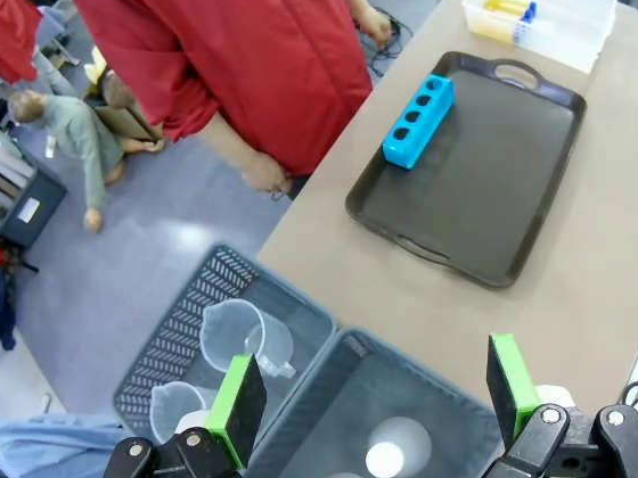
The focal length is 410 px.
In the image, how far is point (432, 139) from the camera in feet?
2.194

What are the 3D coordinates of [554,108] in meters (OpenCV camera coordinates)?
(0.412, -0.231, 0.624)

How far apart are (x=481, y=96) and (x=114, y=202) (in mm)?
2163

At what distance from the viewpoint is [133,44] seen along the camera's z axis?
567 mm

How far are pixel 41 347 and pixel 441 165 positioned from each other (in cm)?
240.4

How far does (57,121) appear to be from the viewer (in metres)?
1.887

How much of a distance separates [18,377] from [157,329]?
7.469 ft

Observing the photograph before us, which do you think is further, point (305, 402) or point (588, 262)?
point (588, 262)

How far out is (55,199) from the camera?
7.838ft

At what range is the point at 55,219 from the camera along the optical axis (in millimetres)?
2395

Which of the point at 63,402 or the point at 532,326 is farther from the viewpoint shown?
the point at 63,402

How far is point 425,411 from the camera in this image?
1.673ft

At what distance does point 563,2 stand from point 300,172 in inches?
28.86

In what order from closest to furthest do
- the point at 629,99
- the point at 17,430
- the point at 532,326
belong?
the point at 532,326
the point at 629,99
the point at 17,430

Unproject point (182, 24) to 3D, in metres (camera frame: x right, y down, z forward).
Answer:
(-0.214, -0.333, 0.562)

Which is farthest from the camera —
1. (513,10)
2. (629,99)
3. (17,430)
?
(17,430)

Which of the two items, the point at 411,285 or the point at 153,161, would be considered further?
the point at 153,161

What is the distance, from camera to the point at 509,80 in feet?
2.199

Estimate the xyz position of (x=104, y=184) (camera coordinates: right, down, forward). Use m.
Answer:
(-1.223, -0.306, 2.131)

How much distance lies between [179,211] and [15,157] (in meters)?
1.248

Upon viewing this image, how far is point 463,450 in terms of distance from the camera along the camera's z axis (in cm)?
47.3

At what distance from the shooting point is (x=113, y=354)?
1813 mm

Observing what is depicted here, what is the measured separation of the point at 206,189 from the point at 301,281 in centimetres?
152.8
